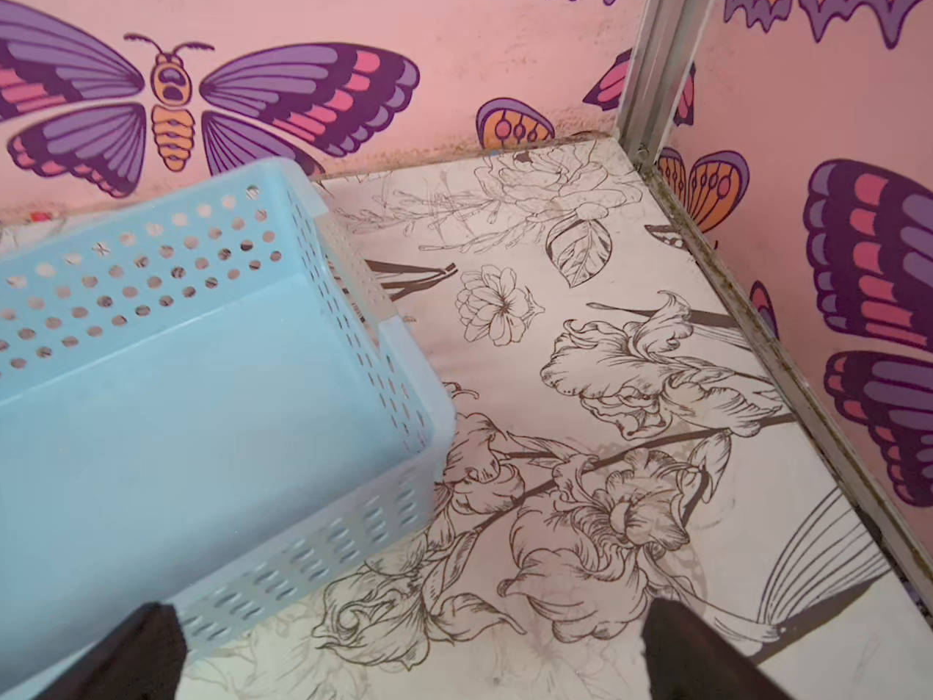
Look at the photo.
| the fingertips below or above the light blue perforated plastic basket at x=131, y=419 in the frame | below |
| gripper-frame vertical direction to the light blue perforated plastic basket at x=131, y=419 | down |
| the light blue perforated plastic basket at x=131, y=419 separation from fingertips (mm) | 262 |
